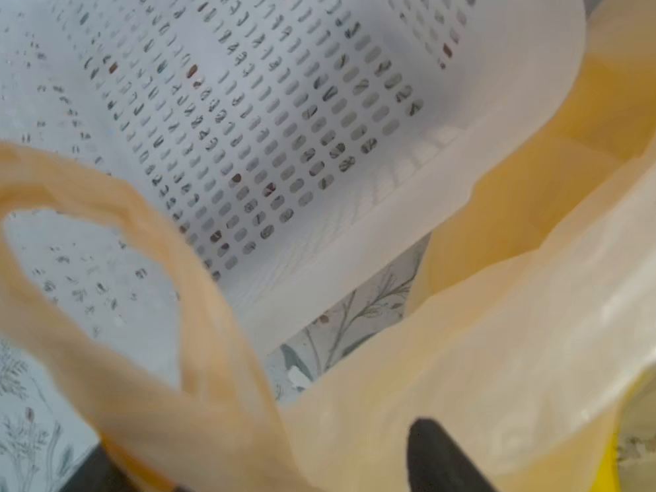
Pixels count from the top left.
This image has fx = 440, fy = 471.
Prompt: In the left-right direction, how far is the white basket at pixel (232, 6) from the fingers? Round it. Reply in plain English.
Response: The lateral move that lines the hand up with the white basket at pixel (232, 6) is 3 centimetres to the left.

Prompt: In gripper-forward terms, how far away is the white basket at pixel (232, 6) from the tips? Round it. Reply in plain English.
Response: The approach depth from the fingertips to the white basket at pixel (232, 6) is about 25 centimetres.

